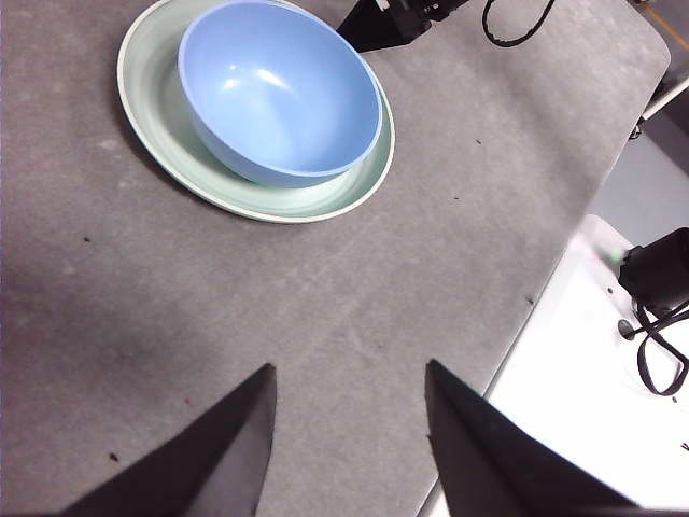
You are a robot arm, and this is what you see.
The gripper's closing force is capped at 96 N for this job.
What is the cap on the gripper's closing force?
96 N
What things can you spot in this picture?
There is a bowl on a plate on a grey tabletop, along with some black devices with cables and the dark gripper fingers.
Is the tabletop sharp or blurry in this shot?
Mostly sharp
What's the depth of the spot at pixel (234, 192) in this frame, in m?
0.333 m.
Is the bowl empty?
Yes, there is nothing inside the bowl.
Please tell me the depth of the green plate at pixel (162, 151) as seen from the camera. Give it in m.
0.312 m.
